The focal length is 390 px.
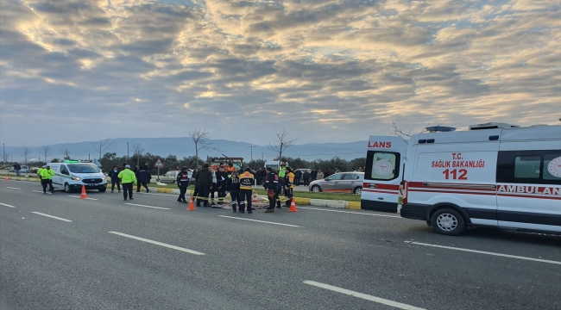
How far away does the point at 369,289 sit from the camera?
513 cm

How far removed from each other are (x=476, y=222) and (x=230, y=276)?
19.6 feet

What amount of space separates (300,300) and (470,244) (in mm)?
4995

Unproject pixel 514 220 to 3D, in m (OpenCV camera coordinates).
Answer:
(4.94, 1.37, 8.26)

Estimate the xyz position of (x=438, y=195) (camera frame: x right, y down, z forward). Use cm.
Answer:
(370, 94, 920)

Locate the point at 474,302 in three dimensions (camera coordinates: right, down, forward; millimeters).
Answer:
(2317, 1770, 4688)

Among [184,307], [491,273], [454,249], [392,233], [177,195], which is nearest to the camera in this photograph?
[184,307]

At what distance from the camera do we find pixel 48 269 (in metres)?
6.16

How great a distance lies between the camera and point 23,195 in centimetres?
2025

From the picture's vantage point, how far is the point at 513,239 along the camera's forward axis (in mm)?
8648

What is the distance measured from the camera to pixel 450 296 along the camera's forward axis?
16.0 ft

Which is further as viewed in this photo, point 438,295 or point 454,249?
point 454,249

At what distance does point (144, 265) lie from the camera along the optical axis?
6.33 m

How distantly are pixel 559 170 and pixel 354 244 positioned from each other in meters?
4.32

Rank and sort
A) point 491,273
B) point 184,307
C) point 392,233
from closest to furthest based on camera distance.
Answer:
point 184,307, point 491,273, point 392,233

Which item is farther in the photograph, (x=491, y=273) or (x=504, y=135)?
(x=504, y=135)

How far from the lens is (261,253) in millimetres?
7164

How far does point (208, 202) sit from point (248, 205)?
11.4 ft

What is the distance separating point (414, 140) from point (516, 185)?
242 centimetres

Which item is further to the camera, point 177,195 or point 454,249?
point 177,195

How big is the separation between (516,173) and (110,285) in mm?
7996

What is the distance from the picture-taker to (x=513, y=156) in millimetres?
8359

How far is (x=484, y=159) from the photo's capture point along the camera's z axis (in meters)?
8.68
